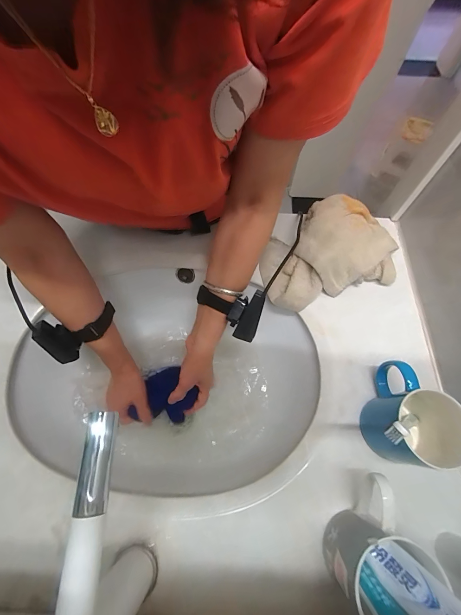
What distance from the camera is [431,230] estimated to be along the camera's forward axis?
0.452 m

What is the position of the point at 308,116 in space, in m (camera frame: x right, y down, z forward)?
(0.060, -0.147, 0.208)

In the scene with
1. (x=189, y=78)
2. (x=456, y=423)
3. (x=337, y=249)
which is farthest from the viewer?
(x=337, y=249)

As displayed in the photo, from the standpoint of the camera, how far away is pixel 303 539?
12.50 inches

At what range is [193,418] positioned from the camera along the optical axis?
1.688 ft

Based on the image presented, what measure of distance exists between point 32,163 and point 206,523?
41.3 cm

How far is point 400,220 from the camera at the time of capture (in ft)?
1.711

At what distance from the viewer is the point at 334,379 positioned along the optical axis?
0.405 metres

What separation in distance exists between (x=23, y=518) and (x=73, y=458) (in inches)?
4.31

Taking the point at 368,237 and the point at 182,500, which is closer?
the point at 182,500

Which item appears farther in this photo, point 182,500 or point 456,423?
point 182,500

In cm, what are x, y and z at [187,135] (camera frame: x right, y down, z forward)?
(-3.0, -12.0, 18.9)

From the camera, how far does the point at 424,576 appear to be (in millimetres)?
248

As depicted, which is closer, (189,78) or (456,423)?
(189,78)

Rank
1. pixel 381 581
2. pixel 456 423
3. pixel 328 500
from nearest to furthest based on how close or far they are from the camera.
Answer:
pixel 381 581 < pixel 456 423 < pixel 328 500

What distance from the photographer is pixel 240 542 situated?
327 mm

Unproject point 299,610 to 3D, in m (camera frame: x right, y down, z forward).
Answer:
(0.078, 0.339, 0.303)

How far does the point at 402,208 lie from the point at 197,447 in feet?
1.908

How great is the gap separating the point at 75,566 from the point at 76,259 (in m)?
0.320

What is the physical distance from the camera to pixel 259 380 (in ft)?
1.680

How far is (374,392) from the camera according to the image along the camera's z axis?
1.296 feet

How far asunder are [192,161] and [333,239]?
281 millimetres

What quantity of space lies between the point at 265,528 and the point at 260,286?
13.36 inches
